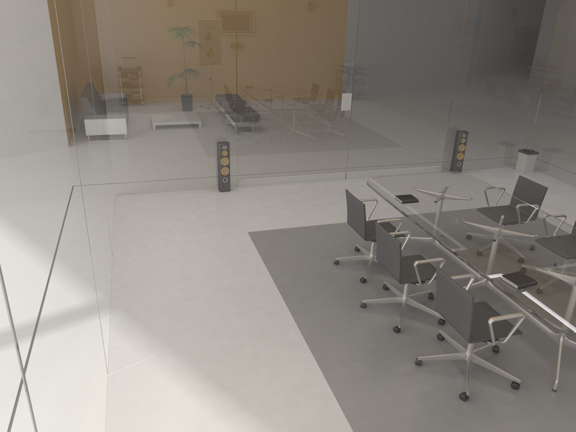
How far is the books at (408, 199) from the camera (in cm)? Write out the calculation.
Edge pixels: (396, 200), (417, 198)
Physical size ≈ 21.0 cm
Apparent size = √((417 − 396)² + (200 − 198)²) = 21 px
Focal length ≈ 500 px
Distance = focal length × physical size ÷ apparent size = 500 × 21.0 ÷ 21 = 500.0 cm
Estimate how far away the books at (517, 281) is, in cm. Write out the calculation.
Edge pixels: (501, 275), (537, 284)
Physical size ≈ 26.1 cm
Apparent size = √((537 − 501)² + (284 − 275)²) = 37 px
Distance = focal length × physical size ÷ apparent size = 500 × 26.1 ÷ 37 = 352.7 cm
